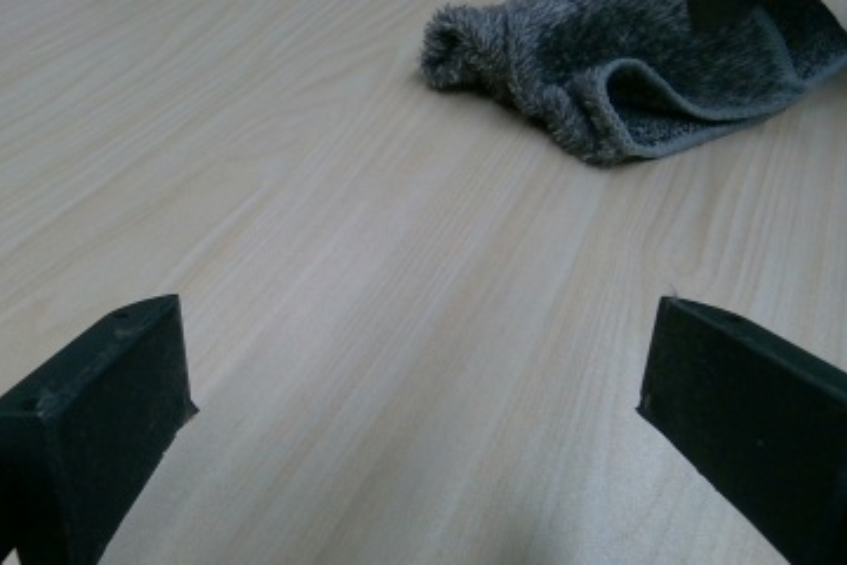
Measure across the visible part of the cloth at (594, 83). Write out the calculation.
Real size ~ 17.0 cm
Edge pixels: (427, 83), (817, 83)
Apparent size = 817 - 427 = 390 px
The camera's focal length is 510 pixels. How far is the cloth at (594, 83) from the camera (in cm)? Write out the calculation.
Distance from the camera = focal length * real size / apparent size = 510 * 17.0 / 390 = 22.2 cm
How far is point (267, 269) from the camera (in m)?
0.184
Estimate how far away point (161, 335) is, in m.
0.082
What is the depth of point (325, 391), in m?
0.153
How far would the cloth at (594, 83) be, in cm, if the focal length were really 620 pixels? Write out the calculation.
Distance from the camera = focal length * real size / apparent size = 620 * 17.0 / 390 = 27.0 cm
